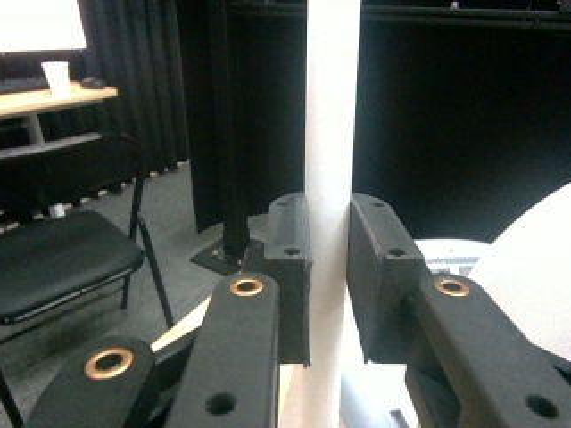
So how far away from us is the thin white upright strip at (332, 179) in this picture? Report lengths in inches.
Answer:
3.8 in
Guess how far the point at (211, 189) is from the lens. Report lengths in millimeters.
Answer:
1608 mm
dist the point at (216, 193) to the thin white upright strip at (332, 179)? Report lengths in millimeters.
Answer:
1556 mm
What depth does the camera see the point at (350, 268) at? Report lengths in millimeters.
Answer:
100 mm
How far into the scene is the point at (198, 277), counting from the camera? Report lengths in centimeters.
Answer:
163.1 cm
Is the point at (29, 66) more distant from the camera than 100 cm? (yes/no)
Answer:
yes
